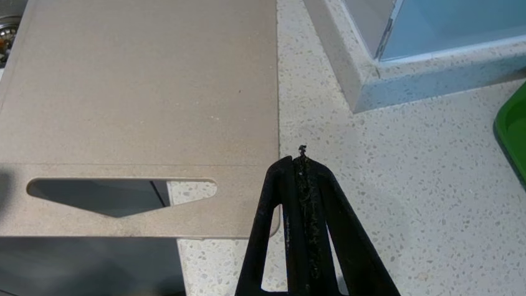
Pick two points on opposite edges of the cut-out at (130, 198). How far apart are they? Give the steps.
Real size: about 13.4 cm
Edges: (40, 198), (204, 198)
Apparent size = 204 - 40 = 164 px
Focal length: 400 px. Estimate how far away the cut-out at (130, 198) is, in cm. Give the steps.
Distance from the camera = focal length * real size / apparent size = 400 * 13.4 / 164 = 32.7 cm
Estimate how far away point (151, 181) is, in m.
0.321
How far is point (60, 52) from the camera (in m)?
0.369
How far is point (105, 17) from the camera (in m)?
0.385
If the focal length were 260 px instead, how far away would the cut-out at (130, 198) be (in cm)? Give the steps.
Distance from the camera = focal length * real size / apparent size = 260 * 13.4 / 164 = 21.2 cm
